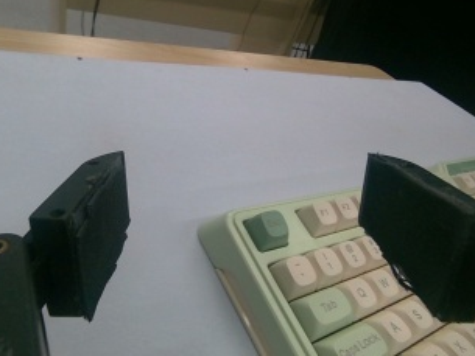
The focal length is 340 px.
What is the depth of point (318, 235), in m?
0.19
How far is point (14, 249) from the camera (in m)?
0.06
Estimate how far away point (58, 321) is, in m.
0.14
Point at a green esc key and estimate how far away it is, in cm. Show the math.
Pixel: (267, 226)
Edge pixels: (261, 213), (275, 248)
Span in pixels = √((275 - 261)² + (248 - 213)²) = 38 px
Physical span ≈ 1.9 cm
Depth = focal length · physical span / span in pixels = 340 · 1.9 / 38 = 17.0 cm
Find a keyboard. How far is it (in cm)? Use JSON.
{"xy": [323, 303], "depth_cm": 15.1}
